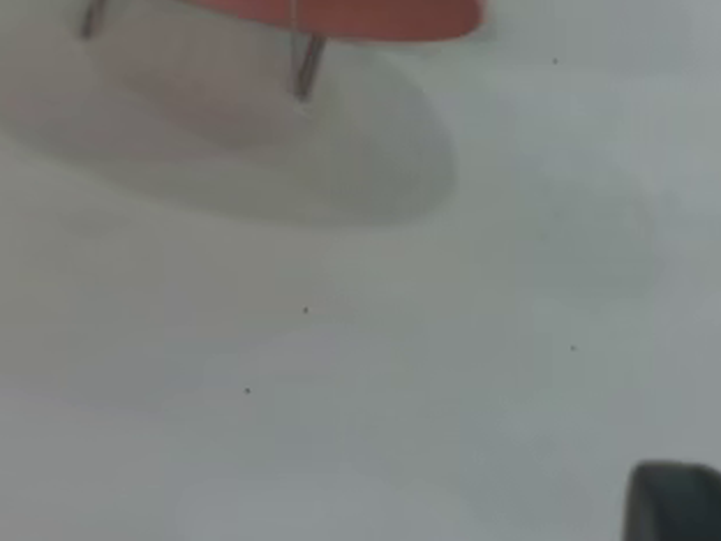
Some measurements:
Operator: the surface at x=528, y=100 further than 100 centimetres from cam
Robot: Nope.
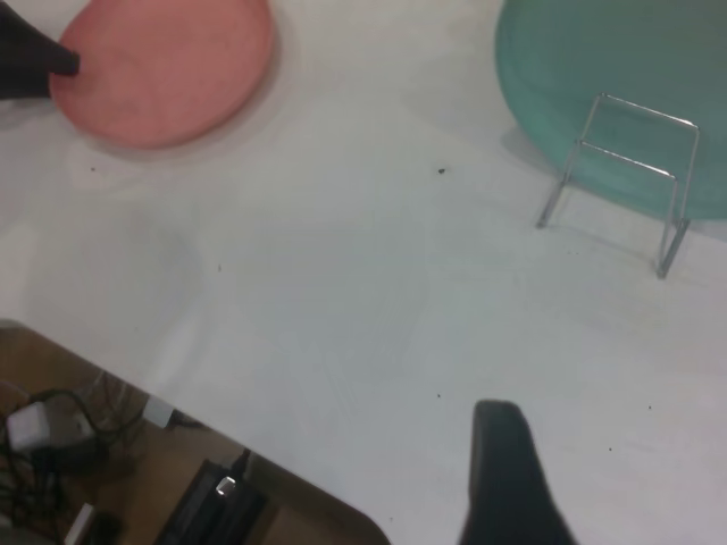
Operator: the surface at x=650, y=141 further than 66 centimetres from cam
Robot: Nope.
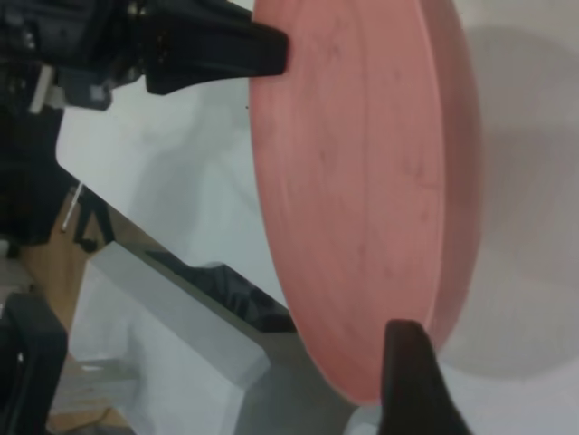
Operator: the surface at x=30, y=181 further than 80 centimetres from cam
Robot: Yep.
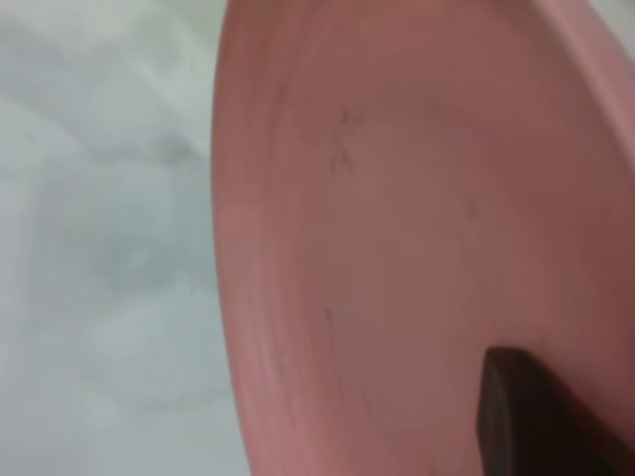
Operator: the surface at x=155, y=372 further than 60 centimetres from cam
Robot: Nope.
